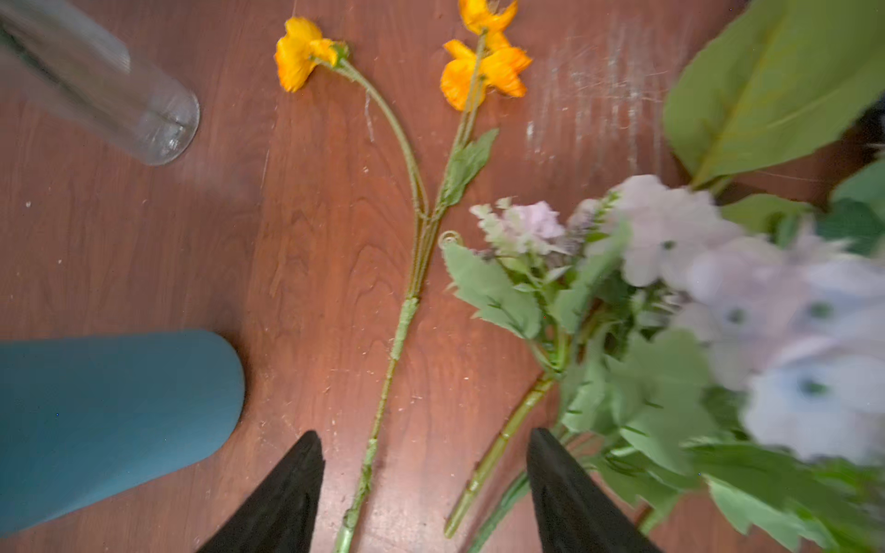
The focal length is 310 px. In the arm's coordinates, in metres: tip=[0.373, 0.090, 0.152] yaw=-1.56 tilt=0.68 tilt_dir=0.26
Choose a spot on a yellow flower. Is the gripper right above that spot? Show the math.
Yellow flower: at (404, 316)
Where the gripper would land: (466, 383)
Offset right in the image ~ -0.047 m
Offset up in the image ~ 0.047 m
Image right, in the arm's axes = (cos(yaw), sin(yaw)) = (cos(-1.56), sin(-1.56)) = (0.011, -1.000)
Image up, in the arm's axes = (-sin(yaw), cos(yaw)) = (1.000, 0.011)
Move = offset right * image right + offset up * image up = -0.047 * (0.011, -1.000) + 0.047 * (1.000, 0.011) = (0.046, 0.048) m
Goal = tip + move = (0.373, 0.090) + (0.046, 0.048) = (0.419, 0.138) m
Length of the move = sqrt(0.046**2 + 0.048**2) = 0.066 m
Lined up (within 0.02 m)? 0.066 >= 0.02, so no
